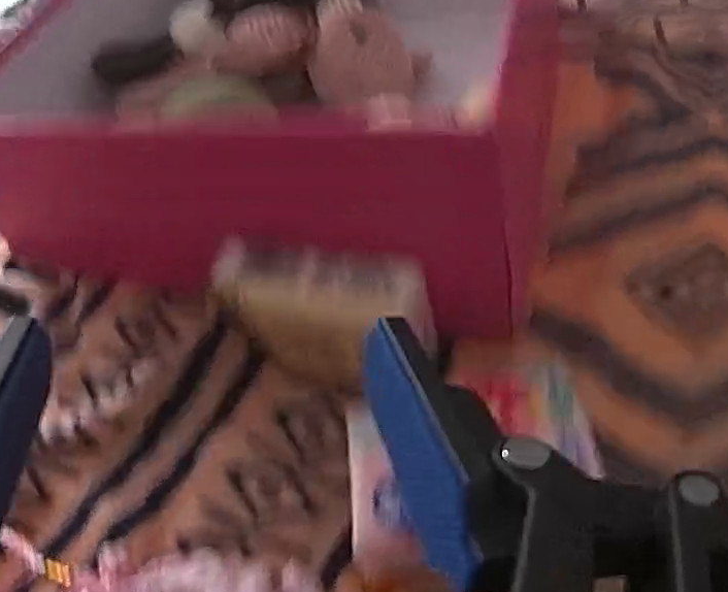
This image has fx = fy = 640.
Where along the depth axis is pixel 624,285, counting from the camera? about 241 millimeters
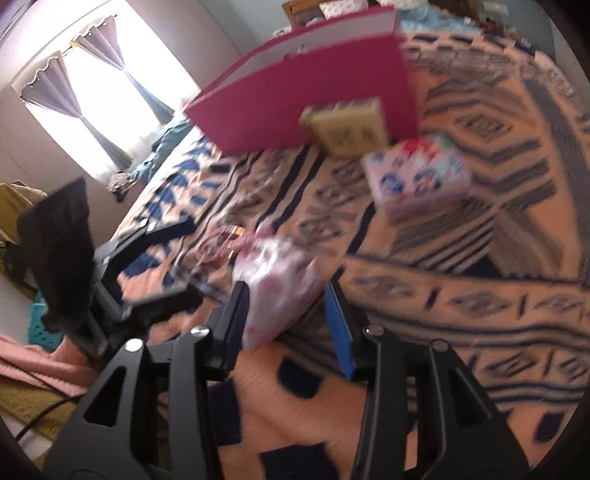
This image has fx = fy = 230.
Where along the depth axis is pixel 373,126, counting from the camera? about 164 millimeters
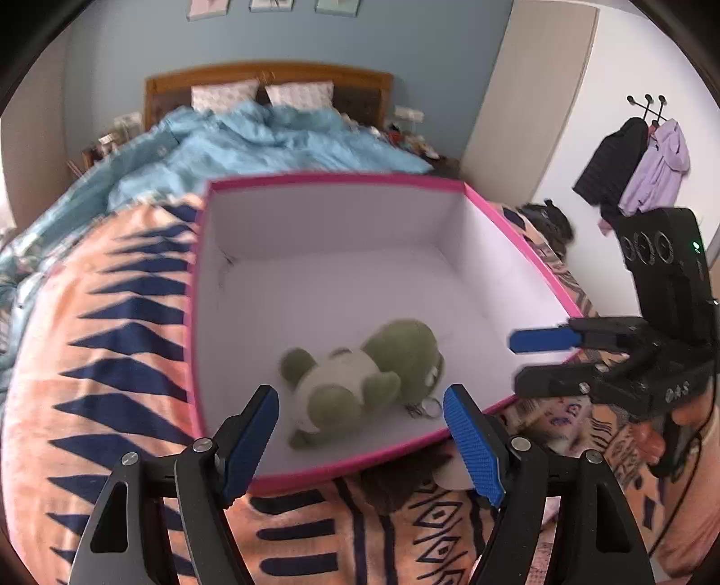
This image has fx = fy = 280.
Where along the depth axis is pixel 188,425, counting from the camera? about 174 millimeters
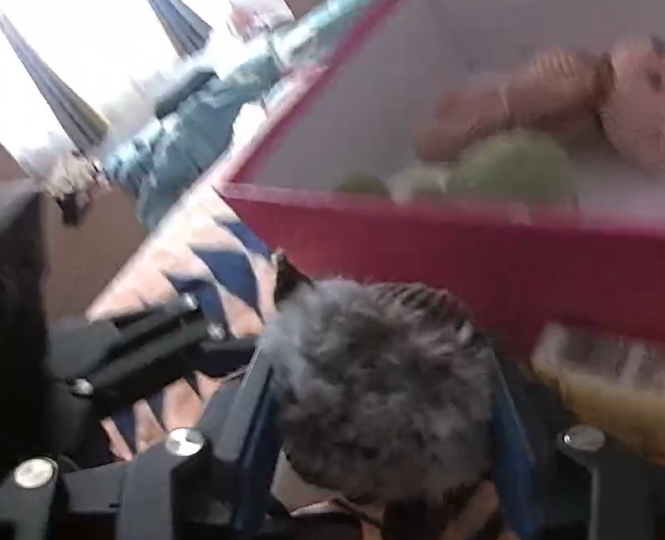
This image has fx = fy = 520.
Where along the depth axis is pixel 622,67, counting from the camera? about 213 millimeters
